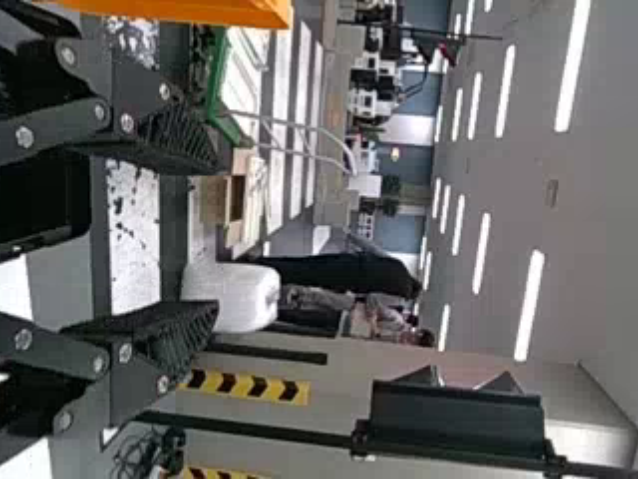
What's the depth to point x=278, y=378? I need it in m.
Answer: 2.715 meters
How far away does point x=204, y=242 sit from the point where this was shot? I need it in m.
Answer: 2.905 meters
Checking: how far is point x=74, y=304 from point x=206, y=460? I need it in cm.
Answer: 150.3 centimeters
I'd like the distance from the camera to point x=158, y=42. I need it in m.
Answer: 2.108 meters
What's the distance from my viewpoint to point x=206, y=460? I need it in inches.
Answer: 107.7 inches
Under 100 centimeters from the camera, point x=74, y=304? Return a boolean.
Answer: false
